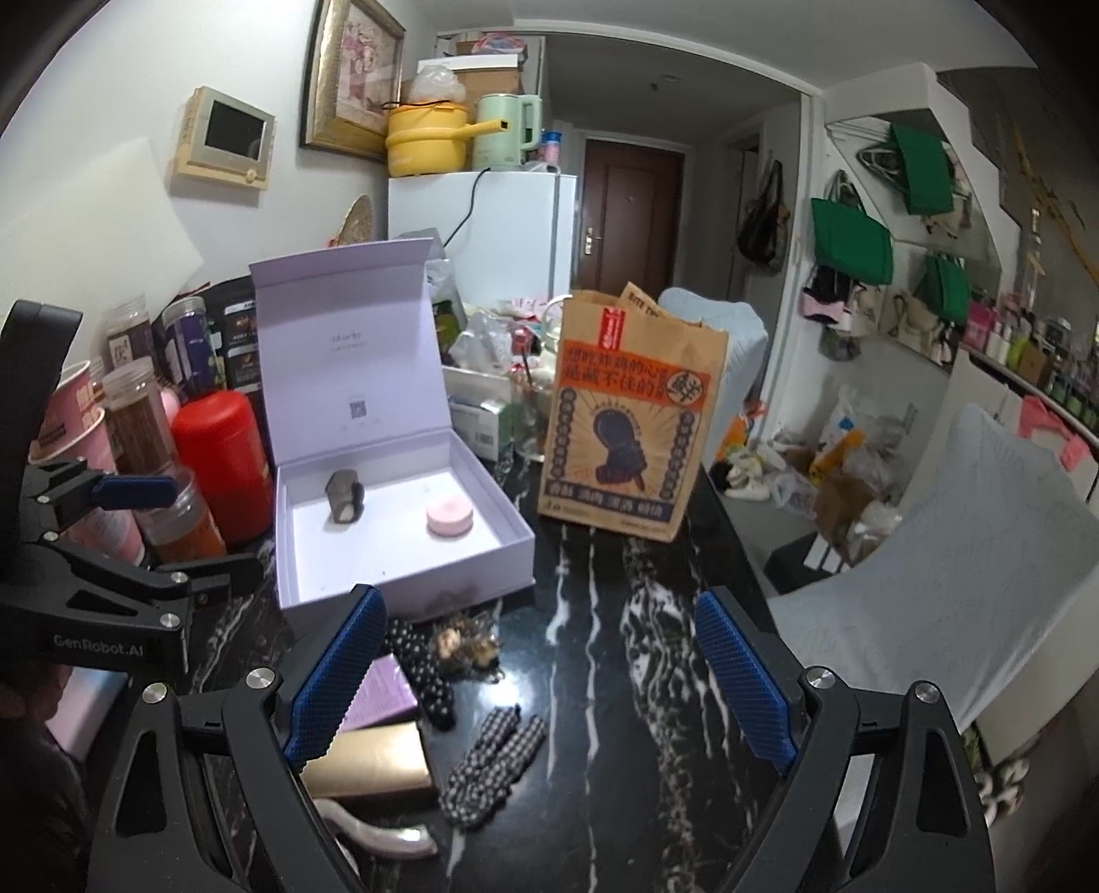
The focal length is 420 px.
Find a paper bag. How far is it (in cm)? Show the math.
Location: (639, 379)
Endpoints: (553, 394), (707, 428)
Size in the image = sqrt((707 - 553)^2 + (428 - 394)^2) = 158 px
Physical size ≈ 15.0 cm
Depth = focal length * physical size / size in the image = 420 * 15.0 / 158 = 39.9 cm
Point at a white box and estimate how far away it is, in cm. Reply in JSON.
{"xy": [349, 352], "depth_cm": 45.2}
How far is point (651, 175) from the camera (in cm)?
304.7
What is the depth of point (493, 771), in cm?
21.0
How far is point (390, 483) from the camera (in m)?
0.50
